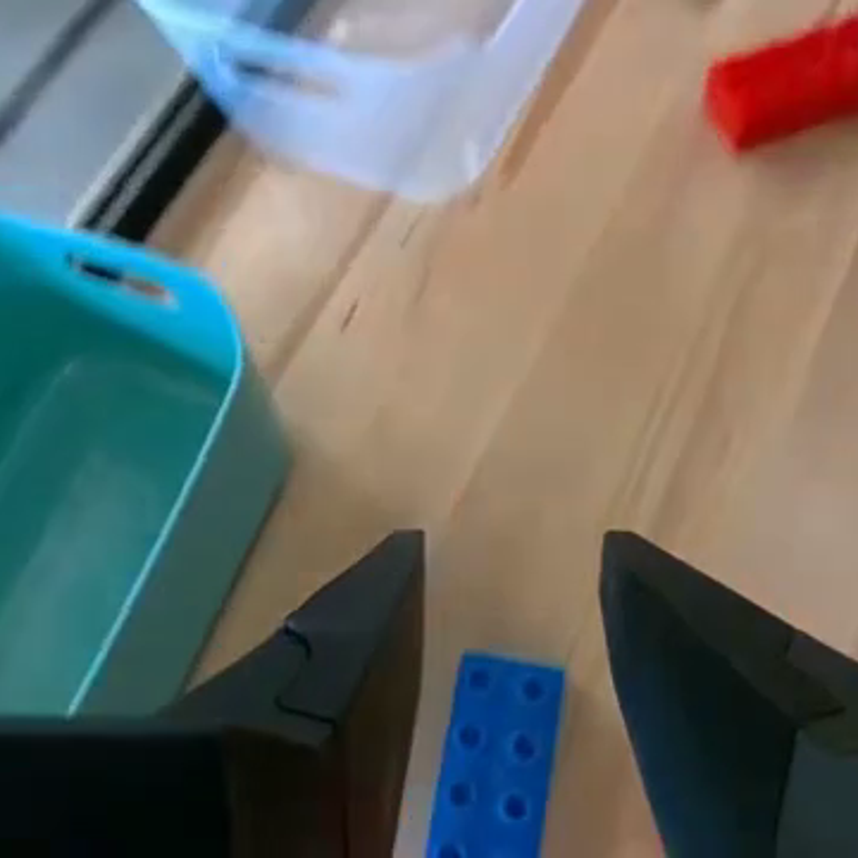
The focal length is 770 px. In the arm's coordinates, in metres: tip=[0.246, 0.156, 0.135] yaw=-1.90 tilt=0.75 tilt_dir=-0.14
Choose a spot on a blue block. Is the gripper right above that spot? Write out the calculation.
Blue block: at (506, 713)
Spot straight below the gripper: (571, 672)
Error right in the image ~ -0.020 m
Error up in the image ~ -0.013 m
Image right, in the arm's axes = (cos(yaw), sin(yaw)) = (cos(-1.90), sin(-1.90)) = (-0.323, -0.946)
Image up, in the arm's axes = (-sin(yaw), cos(yaw)) = (0.946, -0.323)
Move = error right * image right + error up * image up = -0.020 * (-0.323, -0.946) + (-0.013) * (0.946, -0.323) = (-0.006, 0.023) m
New position = tip + move = (0.246, 0.156) + (-0.006, 0.023) = (0.240, 0.179) m
Length of the move = sqrt((-0.006)**2 + 0.023**2) = 0.024 m
Lined up (within 0.02 m)? 0.024 >= 0.02, so no
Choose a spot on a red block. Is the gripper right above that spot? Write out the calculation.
Red block: at (813, 79)
Spot straight below the gripper: (571, 672)
Error right in the image ~ 0.106 m
Error up in the image ~ 0.217 m
Image right, in the arm's axes = (cos(yaw), sin(yaw)) = (cos(-1.90), sin(-1.90)) = (-0.323, -0.946)
Image up, in the arm's axes = (-sin(yaw), cos(yaw)) = (0.946, -0.323)
Move = error right * image right + error up * image up = 0.106 * (-0.323, -0.946) + 0.217 * (0.946, -0.323) = (0.171, -0.170) m
New position = tip + move = (0.246, 0.156) + (0.171, -0.170) = (0.417, -0.014) m
Length of the move = sqrt(0.171**2 + (-0.170)**2) = 0.241 m
Lined up (within 0.02 m)? 0.241 >= 0.02, so no
